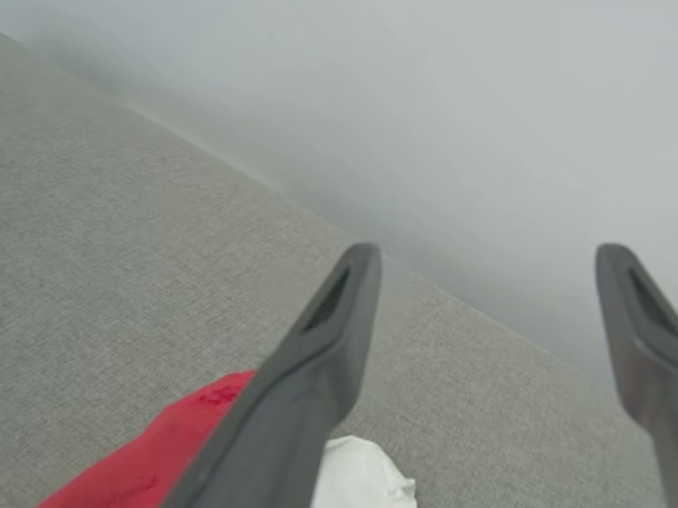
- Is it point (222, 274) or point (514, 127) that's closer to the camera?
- Point (222, 274)
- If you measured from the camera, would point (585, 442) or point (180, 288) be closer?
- Point (585, 442)
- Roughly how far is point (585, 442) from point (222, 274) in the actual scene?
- About 9.1 inches
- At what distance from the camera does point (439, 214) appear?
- About 21.4 inches
